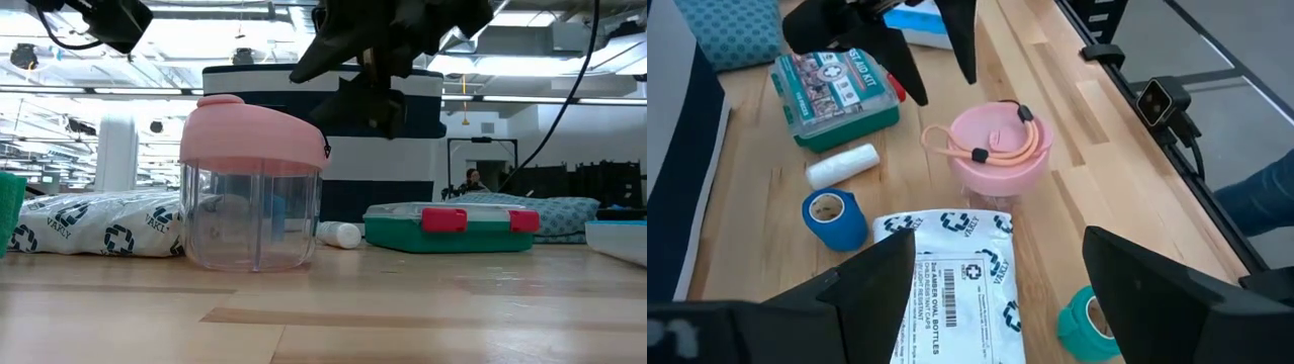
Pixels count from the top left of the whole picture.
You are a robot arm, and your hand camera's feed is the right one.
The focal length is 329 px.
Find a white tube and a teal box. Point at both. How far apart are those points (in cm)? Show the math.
White tube: at (842, 165), depth ≈ 34.5 cm
Teal box: at (836, 88), depth ≈ 37.4 cm
Gap in the image plane ≈ 9.2 cm
Depth gap = 37.4 − 34.5 = 2.9 cm
Total distance = √(gap in the image plane² + depth gap²) = √(9.2² + 2.9²) = 9.6 cm
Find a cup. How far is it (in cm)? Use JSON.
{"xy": [1000, 150], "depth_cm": 27.5}
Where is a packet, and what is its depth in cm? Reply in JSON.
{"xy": [962, 283], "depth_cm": 25.1}
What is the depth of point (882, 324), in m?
0.08
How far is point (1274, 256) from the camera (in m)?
1.16
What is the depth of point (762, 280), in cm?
29.7
